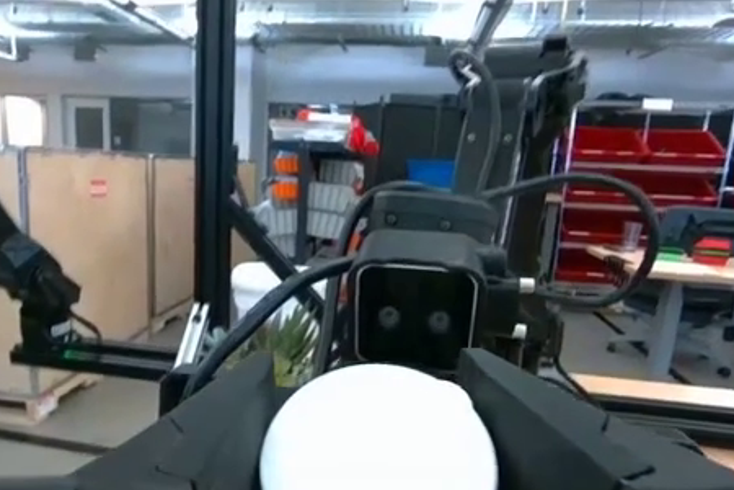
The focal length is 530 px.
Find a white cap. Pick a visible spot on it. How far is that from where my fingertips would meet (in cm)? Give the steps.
Where the fingertips would meet: pixel (364, 369), depth ≈ 10.9 cm
White cap: pixel (379, 448), depth ≈ 8.2 cm
Forward = object depth - fingertip depth = 8.2 - 10.9 = -2.7 cm
Right of the fingertips ≈ 0.0 cm
Down from the fingertips ≈ 0.8 cm
Total distance = sqrt(forward^2 + right^2 + down^2) = sqrt((-2.7)^2 + 0.0^2 + 0.8^2) = 2.8 cm
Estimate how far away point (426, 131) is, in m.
4.315
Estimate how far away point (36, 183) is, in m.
1.972
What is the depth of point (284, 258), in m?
0.605
